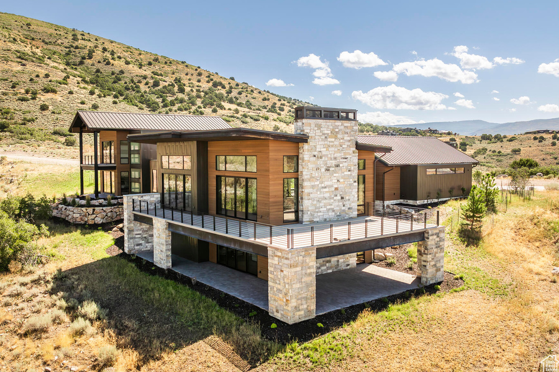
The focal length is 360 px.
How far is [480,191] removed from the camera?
19100 millimetres

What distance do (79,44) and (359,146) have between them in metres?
70.2

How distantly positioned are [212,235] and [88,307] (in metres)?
4.80

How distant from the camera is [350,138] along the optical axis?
1605cm

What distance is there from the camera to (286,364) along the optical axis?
9.02 m

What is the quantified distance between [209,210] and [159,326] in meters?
6.73

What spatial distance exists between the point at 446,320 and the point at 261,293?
6.24m

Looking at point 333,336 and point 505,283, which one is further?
point 505,283

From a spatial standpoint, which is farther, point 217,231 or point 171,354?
point 217,231

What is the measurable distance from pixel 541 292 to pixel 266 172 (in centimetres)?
1151

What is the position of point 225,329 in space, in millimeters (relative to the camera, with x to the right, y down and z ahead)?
(-1630, 4306, 10724)

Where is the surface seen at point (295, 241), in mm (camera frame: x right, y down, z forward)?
(525, 1827, 11741)

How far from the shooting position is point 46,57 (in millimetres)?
57770

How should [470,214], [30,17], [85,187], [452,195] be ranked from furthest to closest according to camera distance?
[30,17], [85,187], [452,195], [470,214]

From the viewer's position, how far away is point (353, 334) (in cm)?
1044

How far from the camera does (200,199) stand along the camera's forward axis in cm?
1680

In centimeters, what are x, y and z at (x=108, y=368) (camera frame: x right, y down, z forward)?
(-437, 468, 912)

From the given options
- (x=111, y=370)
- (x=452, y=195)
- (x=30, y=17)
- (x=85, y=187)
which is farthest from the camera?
(x=30, y=17)

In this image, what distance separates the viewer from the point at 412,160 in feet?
76.4

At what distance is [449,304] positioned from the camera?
12550 millimetres

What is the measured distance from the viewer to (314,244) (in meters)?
11.3

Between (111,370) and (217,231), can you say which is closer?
(111,370)

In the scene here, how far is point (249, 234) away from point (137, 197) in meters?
8.94
